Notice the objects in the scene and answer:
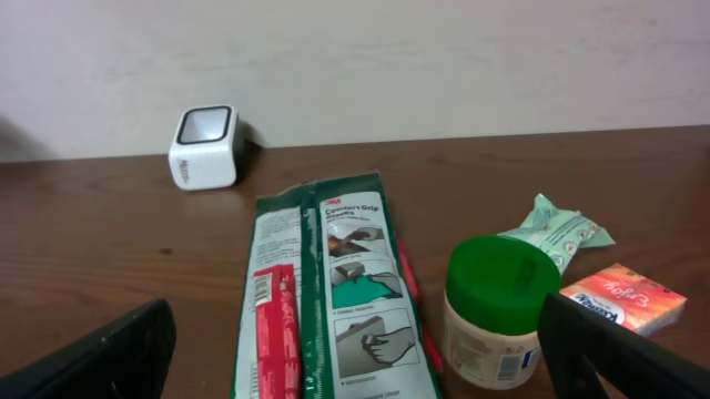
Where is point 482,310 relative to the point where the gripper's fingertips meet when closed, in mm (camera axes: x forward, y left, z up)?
(114, -76, -31)

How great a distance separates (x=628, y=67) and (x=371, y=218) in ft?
1.613

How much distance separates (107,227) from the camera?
0.451m

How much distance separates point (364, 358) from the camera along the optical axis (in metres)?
0.228

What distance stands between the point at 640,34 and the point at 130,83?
0.772 metres

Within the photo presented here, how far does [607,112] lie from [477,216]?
13.51 inches

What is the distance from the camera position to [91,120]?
613mm

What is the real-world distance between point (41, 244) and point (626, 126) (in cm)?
85.3

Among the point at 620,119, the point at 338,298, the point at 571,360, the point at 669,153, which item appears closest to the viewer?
the point at 571,360

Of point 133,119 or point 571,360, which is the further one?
point 133,119

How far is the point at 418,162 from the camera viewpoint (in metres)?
0.539

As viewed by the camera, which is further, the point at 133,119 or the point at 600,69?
the point at 133,119

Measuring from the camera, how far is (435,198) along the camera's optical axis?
453 mm

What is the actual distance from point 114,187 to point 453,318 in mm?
536

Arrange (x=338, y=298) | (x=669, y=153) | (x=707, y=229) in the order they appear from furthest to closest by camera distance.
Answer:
(x=669, y=153) → (x=707, y=229) → (x=338, y=298)

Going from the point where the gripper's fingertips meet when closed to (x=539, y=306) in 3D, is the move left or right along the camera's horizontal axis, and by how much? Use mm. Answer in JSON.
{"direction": "right", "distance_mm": 105}

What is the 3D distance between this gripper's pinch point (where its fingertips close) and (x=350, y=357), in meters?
0.152

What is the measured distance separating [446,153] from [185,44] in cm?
43.1

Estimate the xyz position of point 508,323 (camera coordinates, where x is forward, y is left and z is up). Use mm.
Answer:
(205, -90, -72)

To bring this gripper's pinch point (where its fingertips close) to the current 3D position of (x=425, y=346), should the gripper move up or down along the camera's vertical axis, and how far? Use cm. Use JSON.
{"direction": "down", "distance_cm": 6.3}

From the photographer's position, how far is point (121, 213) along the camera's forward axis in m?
0.478

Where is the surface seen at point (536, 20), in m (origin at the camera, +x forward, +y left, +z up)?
(0.502, -0.260, 0.250)

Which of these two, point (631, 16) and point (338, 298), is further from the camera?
point (631, 16)

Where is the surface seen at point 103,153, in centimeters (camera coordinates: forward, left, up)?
(64.9, 45.1, 8.1)

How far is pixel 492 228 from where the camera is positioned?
1.285ft

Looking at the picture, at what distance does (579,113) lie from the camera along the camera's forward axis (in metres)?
0.571

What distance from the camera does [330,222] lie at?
330 mm
